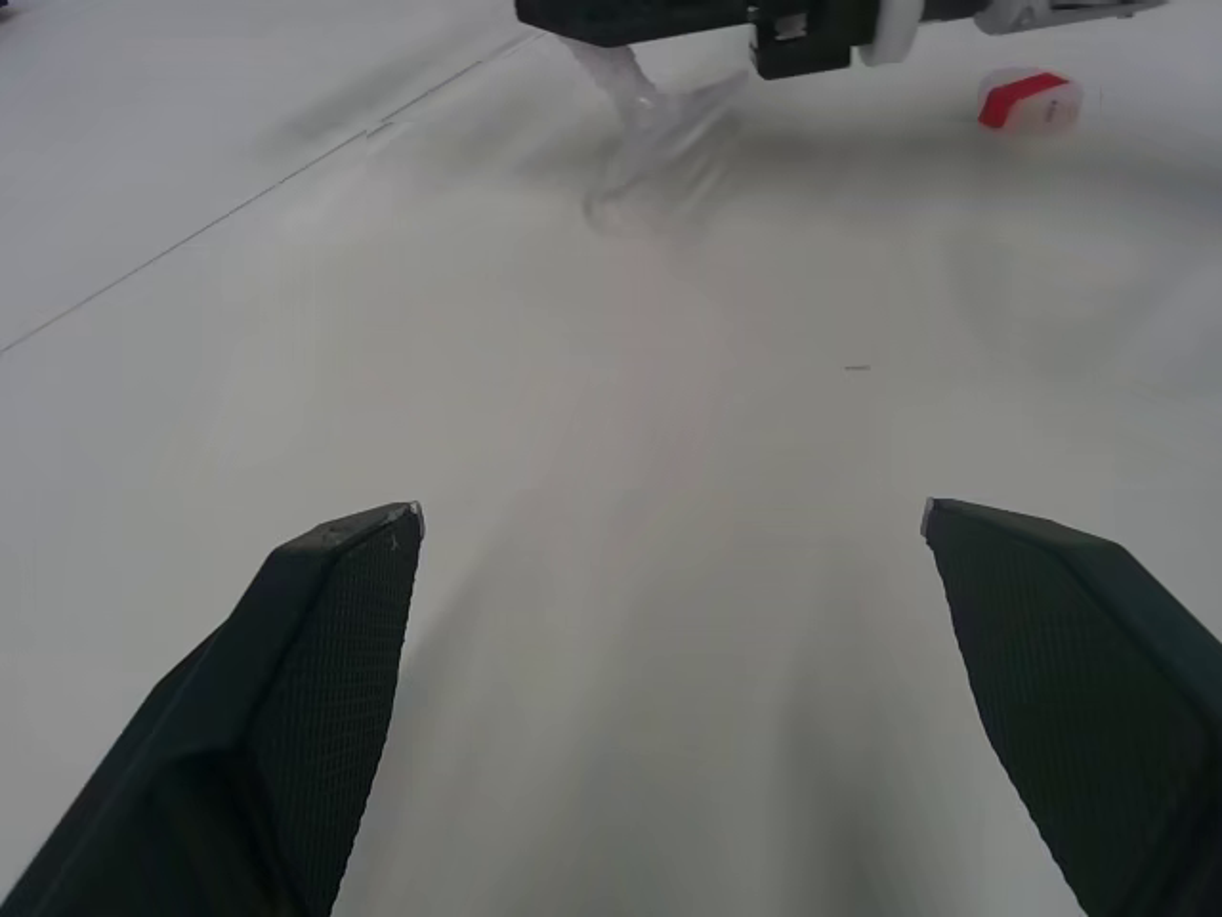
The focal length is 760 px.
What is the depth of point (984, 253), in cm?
24.9
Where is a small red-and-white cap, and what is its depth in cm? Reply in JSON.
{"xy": [1024, 102], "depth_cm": 29.7}
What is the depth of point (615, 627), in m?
0.156
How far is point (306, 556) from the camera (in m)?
0.075
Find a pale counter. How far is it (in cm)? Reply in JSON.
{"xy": [631, 631], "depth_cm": 15.5}
